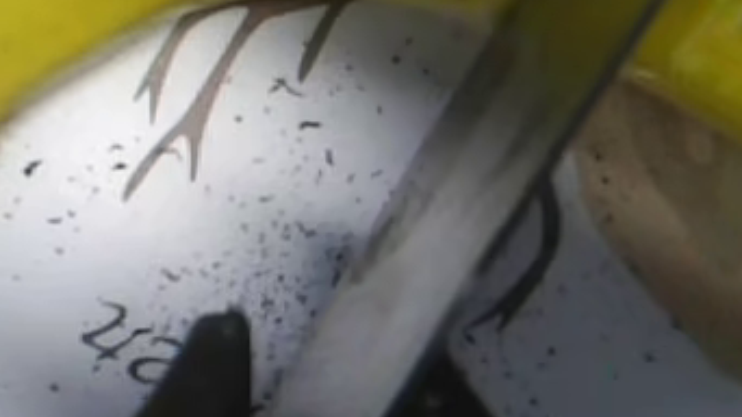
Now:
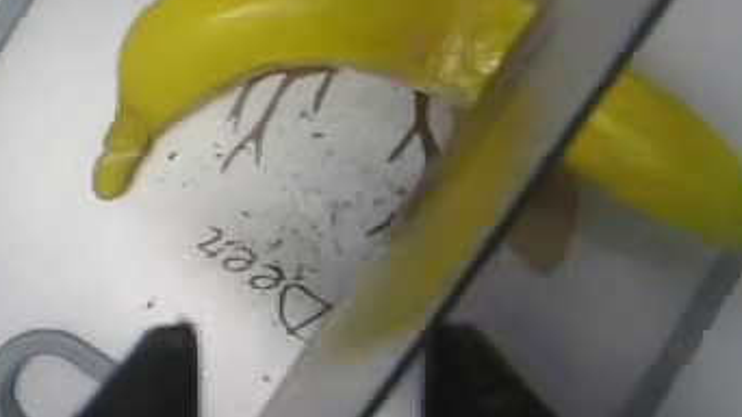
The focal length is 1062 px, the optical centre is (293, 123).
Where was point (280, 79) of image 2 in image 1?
[238, 18]
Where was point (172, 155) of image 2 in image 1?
[30, 167]
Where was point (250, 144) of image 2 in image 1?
[180, 144]
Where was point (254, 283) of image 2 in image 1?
hidden
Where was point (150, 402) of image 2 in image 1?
on the gripper
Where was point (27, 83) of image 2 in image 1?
out of view
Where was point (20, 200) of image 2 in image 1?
out of view
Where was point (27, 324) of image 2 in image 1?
out of view
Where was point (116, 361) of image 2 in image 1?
out of view
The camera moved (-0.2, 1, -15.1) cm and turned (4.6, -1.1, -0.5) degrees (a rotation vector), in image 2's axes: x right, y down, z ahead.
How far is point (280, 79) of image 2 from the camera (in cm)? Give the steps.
Match in image 1: (238, 18)
Lens distortion: small
Corrected for the turn = (238, 18) rotated by (-4.6, 1.1, 0.5) degrees = (259, 103)
Parallax in y = 103 - 79 = 24 px
Pixels from centre = 103 - 123 = -20 px
Depth = (focal length × move down - pixels from centre × move ahead) / parallax = (1062 × 1 - (-20) × (-15.1)) / 24 = (1062 - 302) / 24 = 760 / 24 = 31.7 cm
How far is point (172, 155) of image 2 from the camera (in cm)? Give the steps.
Match in image 1: (30, 167)
Lens distortion: small
Corrected for the turn = (30, 167) rotated by (-4.6, 1.1, 0.5) degrees = (49, 250)
Parallax in x = 49 - 172 = -123 px
Pixels from centre = 49 - 293 = -244 px
Depth = (focal length × move right - pixels from centre × move ahead) / parallax = (1062 × (-0.2) - (-244) × (-15.1)) / (-123) = (-212.4 - 3684.4) / (-123) = -3896.8 / (-123) = 31.7 cm
